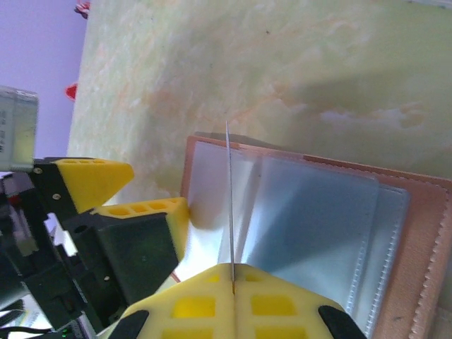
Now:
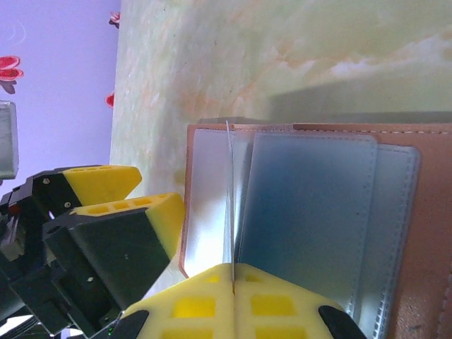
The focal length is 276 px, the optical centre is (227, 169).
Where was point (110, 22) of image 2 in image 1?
[76, 10]
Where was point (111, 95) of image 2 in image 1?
[73, 87]
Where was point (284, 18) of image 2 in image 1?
[281, 63]
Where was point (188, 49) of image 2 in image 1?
[179, 64]
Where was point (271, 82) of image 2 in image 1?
[267, 113]
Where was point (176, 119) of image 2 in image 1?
[161, 126]
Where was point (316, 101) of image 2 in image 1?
[306, 136]
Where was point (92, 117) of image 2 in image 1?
[49, 107]
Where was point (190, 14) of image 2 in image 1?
[183, 32]
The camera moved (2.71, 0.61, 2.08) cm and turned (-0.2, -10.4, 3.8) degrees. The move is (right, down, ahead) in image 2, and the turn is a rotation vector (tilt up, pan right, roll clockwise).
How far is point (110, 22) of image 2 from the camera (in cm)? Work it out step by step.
Match in image 1: (76, 10)
Lens distortion: small
With the camera's turn undone = (76, 10) rotated by (0.2, 10.4, -3.8) degrees = (126, 29)
Parallax in x = 126 - 110 = 16 px
Pixels from centre = 126 - 227 = -101 px
Depth = (focal length * move right - pixels from centre * move ahead) / parallax = (276 * 2.71 - (-101) * 2.08) / 16 = (747.96 - (-210.08)) / 16 = 958.04 / 16 = 59.9 cm
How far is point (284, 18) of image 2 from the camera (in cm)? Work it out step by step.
Match in image 1: (281, 63)
Lens distortion: small
With the camera's turn undone = (281, 63) rotated by (0.2, 10.4, -3.8) degrees = (328, 51)
Parallax in x = 328 - 284 = 44 px
Pixels from centre = 328 - 227 = 101 px
Depth = (focal length * move right - pixels from centre * move ahead) / parallax = (276 * 2.71 - 101 * 2.08) / 44 = (747.96 - 210.08) / 44 = 537.88 / 44 = 12.2 cm
